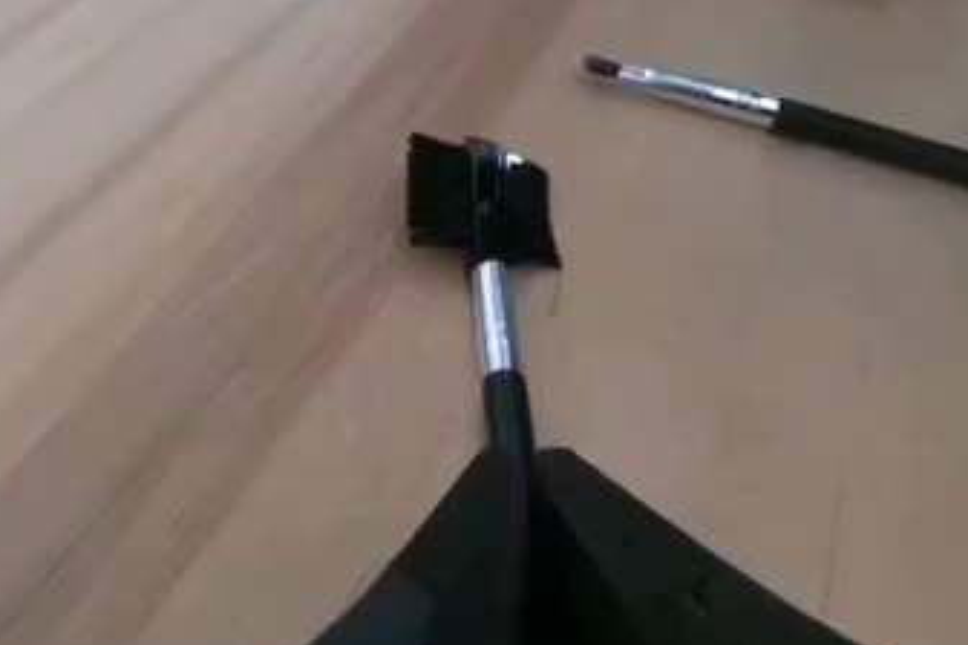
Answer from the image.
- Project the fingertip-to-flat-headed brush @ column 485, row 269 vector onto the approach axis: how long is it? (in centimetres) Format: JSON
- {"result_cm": 1.1}
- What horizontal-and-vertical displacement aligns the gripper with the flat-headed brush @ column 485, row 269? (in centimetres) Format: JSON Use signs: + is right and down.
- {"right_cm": -0.5, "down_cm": -2.5}
